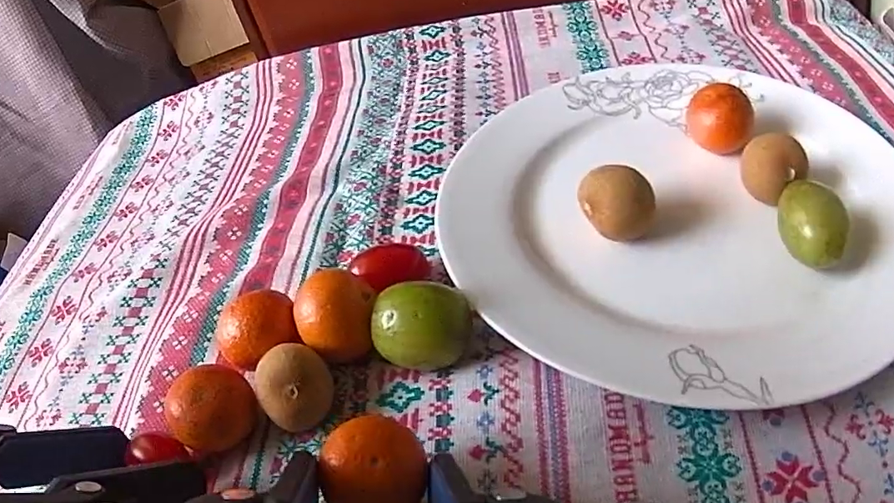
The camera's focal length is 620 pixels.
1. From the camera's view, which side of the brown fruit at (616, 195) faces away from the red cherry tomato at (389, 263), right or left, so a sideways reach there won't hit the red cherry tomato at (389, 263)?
Right
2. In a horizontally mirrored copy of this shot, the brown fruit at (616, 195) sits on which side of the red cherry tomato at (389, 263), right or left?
Left
